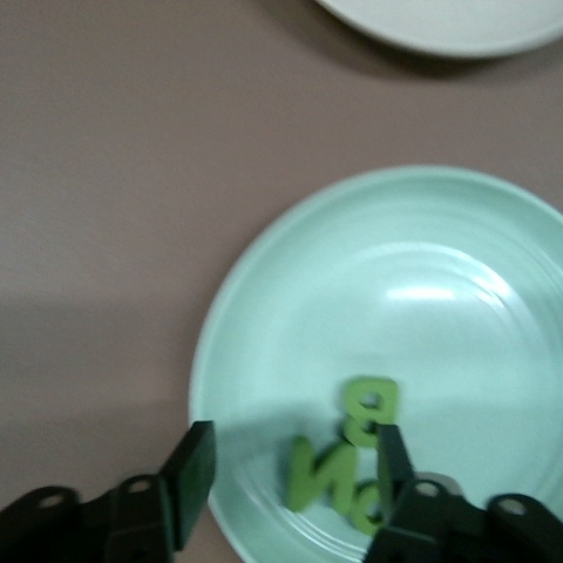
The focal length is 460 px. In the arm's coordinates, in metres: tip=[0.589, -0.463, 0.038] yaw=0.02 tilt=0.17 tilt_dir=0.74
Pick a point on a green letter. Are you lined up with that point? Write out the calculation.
Green letter: at (311, 477)
Going straight down, the gripper lands at: (290, 432)
Gap right in the picture ~ 0.008 m
Gap up in the picture ~ -0.018 m
Picture right, in the arm's axes = (cos(yaw), sin(yaw)) = (cos(0.02), sin(0.02)) = (1.000, 0.020)
Picture up, in the arm's axes = (-sin(yaw), cos(yaw)) = (-0.020, 1.000)
Move = gap right * picture right + gap up * picture up = 0.008 * (1.000, 0.020) + (-0.018) * (-0.020, 1.000) = (0.008, -0.018) m
Target = tip + move = (0.589, -0.463) + (0.008, -0.018) = (0.597, -0.481) m
Length of the move = sqrt(0.008**2 + (-0.018)**2) = 0.01970 m
Lined up (within 0.02 m)? 0.01970 < 0.02, so yes
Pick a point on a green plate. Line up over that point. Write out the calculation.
Green plate: at (431, 278)
Going straight down, the gripper lands at: (290, 432)
Gap right in the picture ~ 0.064 m
Gap up in the picture ~ 0.066 m
Picture right, in the arm's axes = (cos(yaw), sin(yaw)) = (cos(0.02), sin(0.02)) = (1.000, 0.020)
Picture up, in the arm's axes = (-sin(yaw), cos(yaw)) = (-0.020, 1.000)
Move = gap right * picture right + gap up * picture up = 0.064 * (1.000, 0.020) + 0.066 * (-0.020, 1.000) = (0.063, 0.067) m
Target = tip + move = (0.589, -0.463) + (0.063, 0.067) = (0.652, -0.396) m
Length of the move = sqrt(0.063**2 + 0.067**2) = 0.092 m
Lined up to begin with (within 0.02 m)? 0.092 >= 0.02, so no
